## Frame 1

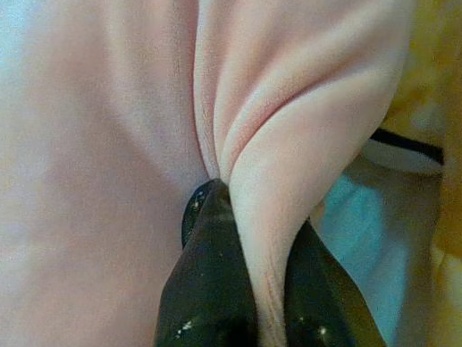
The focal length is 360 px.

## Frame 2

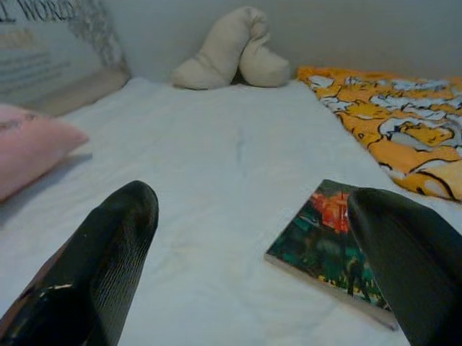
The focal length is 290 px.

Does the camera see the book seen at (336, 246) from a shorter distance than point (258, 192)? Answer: yes
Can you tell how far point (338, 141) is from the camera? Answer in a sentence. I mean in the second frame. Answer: The depth is 63.7 cm.
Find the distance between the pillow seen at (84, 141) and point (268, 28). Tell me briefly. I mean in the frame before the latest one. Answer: Somewhere around 5.5 cm.
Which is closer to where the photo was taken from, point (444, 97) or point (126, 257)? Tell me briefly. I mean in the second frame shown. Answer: Should be point (126, 257).
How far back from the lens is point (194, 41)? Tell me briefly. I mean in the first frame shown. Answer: Estimated at 9.3 cm.
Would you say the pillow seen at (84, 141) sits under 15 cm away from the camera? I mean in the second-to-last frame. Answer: yes
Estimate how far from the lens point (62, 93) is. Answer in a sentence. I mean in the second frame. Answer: Point (62, 93) sits about 87.5 cm away.
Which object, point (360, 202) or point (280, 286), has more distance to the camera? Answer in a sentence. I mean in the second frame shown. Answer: Point (280, 286) lies farther out.
